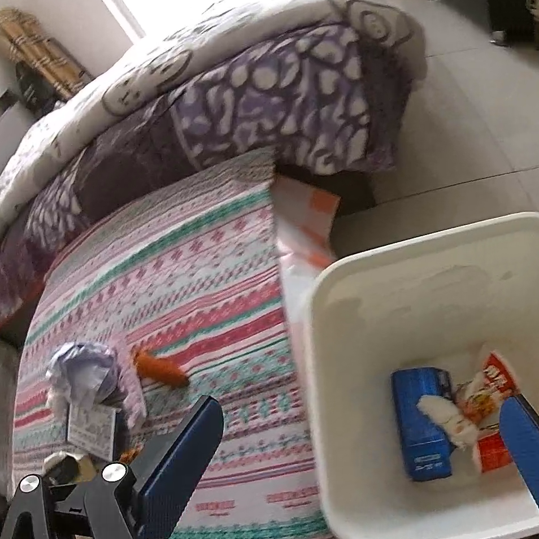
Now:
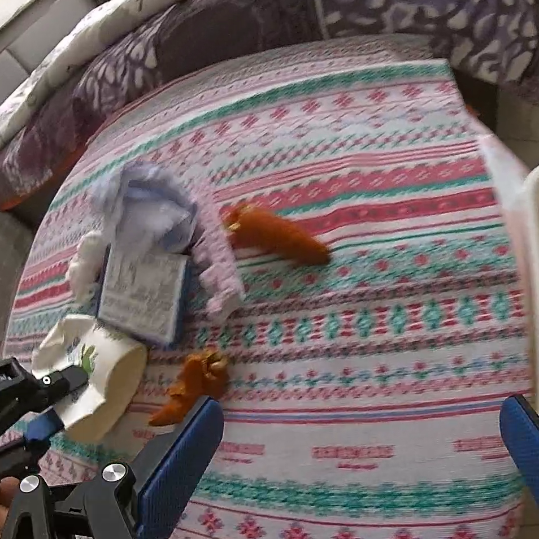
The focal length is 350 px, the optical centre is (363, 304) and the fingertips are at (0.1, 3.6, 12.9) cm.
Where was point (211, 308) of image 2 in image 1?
[129, 425]
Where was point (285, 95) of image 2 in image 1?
[160, 247]
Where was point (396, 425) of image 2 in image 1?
[233, 487]
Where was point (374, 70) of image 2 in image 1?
[214, 211]
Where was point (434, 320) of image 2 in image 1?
[245, 417]
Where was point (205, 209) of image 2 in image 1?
[121, 352]
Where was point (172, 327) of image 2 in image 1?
[111, 450]
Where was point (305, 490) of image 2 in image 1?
[196, 531]
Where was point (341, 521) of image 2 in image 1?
out of view
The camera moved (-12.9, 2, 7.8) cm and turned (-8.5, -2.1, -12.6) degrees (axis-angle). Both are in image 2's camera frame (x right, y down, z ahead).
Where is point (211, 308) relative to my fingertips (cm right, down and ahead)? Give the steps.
In image 1: (129, 425)
Lens distortion: too large to triangulate
Estimated depth ≈ 18.7 cm
Right of the camera ≈ -8.7 cm
Down from the camera ≈ 0.2 cm
From the fingertips = (right, down, depth) - fingertips = (-8.7, 0.2, 18.7) - (0.1, 3.6, 12.9) = (-8.8, -3.4, 5.8) cm
Between the fingers? no
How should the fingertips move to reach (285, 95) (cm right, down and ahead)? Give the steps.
In image 1: (160, 247)
Lens distortion: too large to triangulate
Estimated depth ≈ 26.5 cm
Right of the camera ≈ -6.9 cm
Down from the camera ≈ -18.6 cm
From the fingertips = (right, down, depth) - fingertips = (-6.9, -18.6, 26.5) - (0.1, 3.6, 12.9) = (-7.0, -22.2, 13.6) cm
Between the fingers? no
